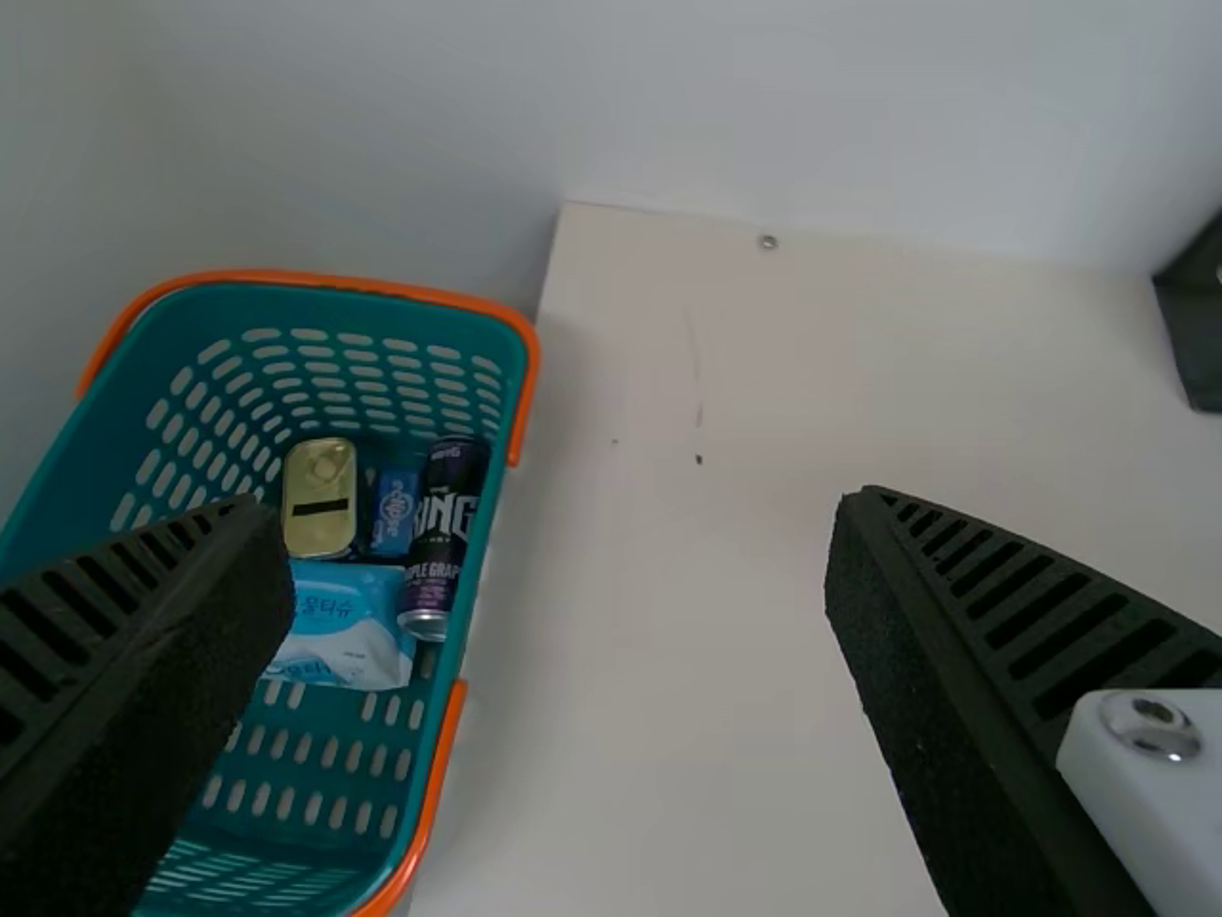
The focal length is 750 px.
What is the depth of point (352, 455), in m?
0.60
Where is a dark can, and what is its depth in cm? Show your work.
Position in the image: (455, 467)
Endpoints: (413, 635), (463, 437)
Size in the image = sqrt((463 - 413)^2 + (635 - 437)^2) = 204 px
Actual size ≈ 15.9 cm
Distance from the camera = focal length * actual size / size in the image = 750 * 15.9 / 204 = 58.5 cm
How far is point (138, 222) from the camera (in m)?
0.62
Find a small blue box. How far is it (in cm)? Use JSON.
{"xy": [396, 491], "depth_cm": 61.3}
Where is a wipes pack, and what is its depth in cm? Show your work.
Position in the image: (346, 640)
Endpoints: (337, 684), (351, 565)
Size in the image = sqrt((351 - 337)^2 + (684 - 565)^2) = 120 px
Actual size ≈ 8.6 cm
Distance from the camera = focal length * actual size / size in the image = 750 * 8.6 / 120 = 53.8 cm
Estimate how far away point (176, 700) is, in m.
0.08
